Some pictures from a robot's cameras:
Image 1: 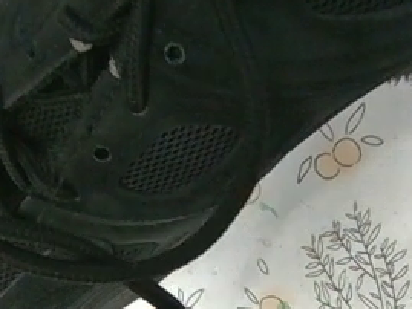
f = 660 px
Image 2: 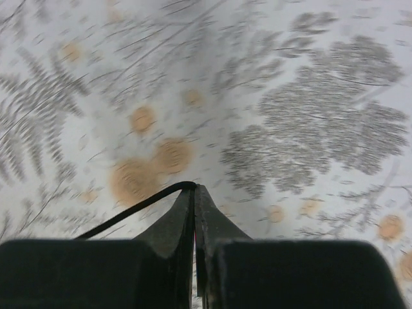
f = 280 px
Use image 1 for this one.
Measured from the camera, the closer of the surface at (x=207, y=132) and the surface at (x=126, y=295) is the surface at (x=207, y=132).
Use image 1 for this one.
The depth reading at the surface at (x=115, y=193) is 15.9 cm.
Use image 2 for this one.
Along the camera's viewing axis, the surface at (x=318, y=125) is 22.3 cm out.
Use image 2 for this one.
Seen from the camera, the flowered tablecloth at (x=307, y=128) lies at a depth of 22.3 cm.
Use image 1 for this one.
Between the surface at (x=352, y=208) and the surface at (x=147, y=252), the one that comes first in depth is the surface at (x=147, y=252).
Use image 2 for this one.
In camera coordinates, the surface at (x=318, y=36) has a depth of 21.5 cm.
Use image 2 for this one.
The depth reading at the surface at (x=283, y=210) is 23.2 cm.
